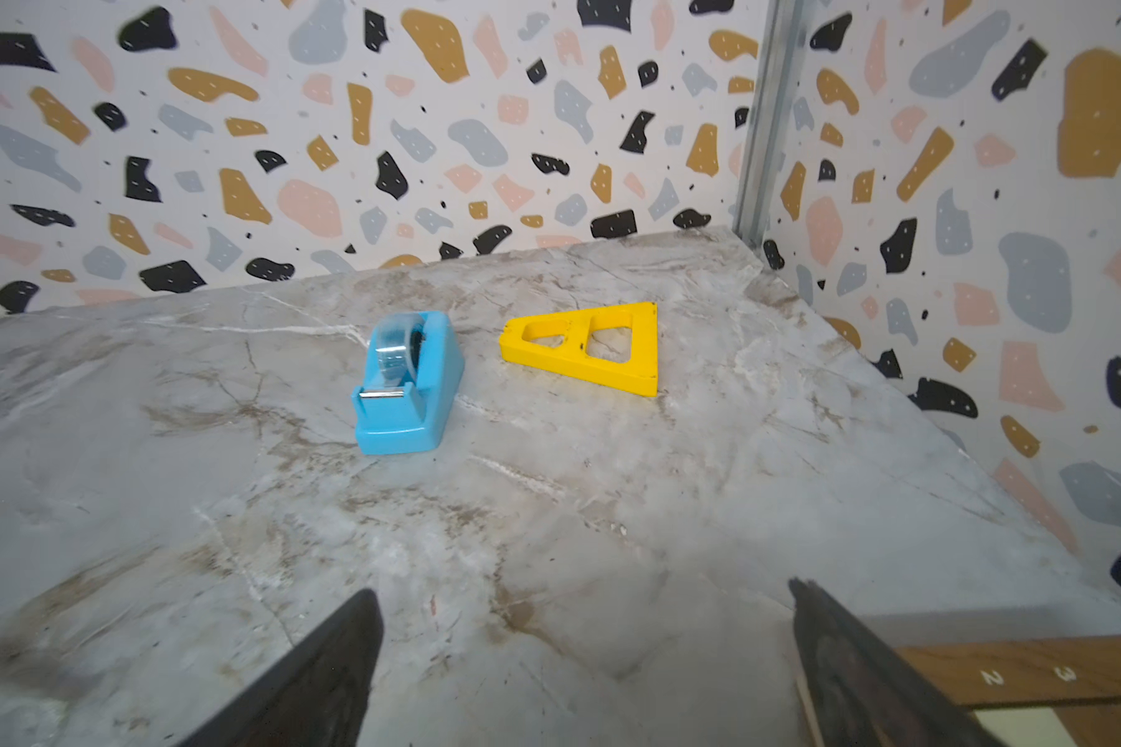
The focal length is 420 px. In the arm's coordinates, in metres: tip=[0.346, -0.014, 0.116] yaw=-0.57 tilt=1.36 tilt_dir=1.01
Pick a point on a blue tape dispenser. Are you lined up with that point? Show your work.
Blue tape dispenser: pixel (405, 395)
Going straight down, the gripper lands at: (603, 743)
Gap right in the image ≈ -0.114 m
Gap up in the image ≈ 0.143 m
Image right, in the arm's axes = (cos(yaw), sin(yaw)) = (cos(-0.57), sin(-0.57)) = (0.842, -0.540)
Image up, in the arm's axes = (-sin(yaw), cos(yaw)) = (0.540, 0.842)
Move = gap right · image right + gap up · image up = -0.114 · (0.842, -0.540) + 0.143 · (0.540, 0.842) = (-0.019, 0.182) m
Target = tip + move = (0.346, -0.014) + (-0.019, 0.182) = (0.327, 0.168) m
Distance to move = √((-0.019)² + 0.182²) = 0.183 m
Lined up (within 0.02 m)? 0.183 ≥ 0.02, so no
